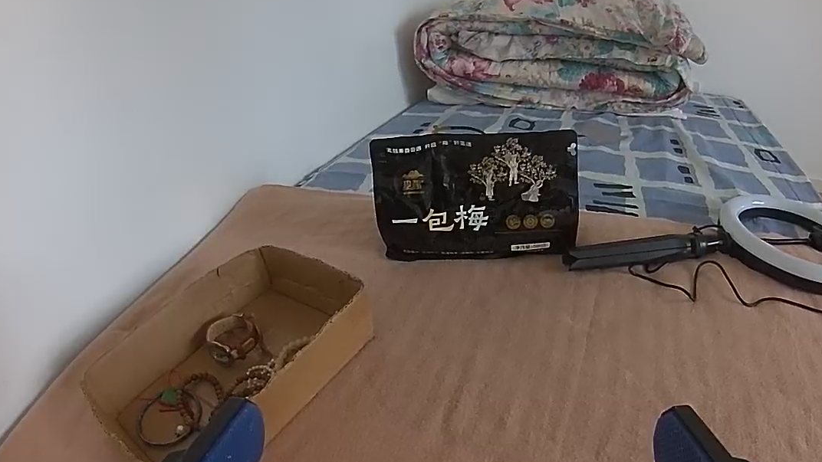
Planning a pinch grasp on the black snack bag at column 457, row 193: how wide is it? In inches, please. About 5.7 in across.
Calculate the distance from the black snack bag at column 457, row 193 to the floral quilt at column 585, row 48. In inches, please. Around 29.9 in, point to point.
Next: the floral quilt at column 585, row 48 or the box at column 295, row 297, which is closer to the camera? The box sits closer.
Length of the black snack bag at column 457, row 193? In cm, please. close to 23.4 cm
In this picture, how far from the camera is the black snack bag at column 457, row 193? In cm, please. The black snack bag at column 457, row 193 sits about 53.6 cm away.
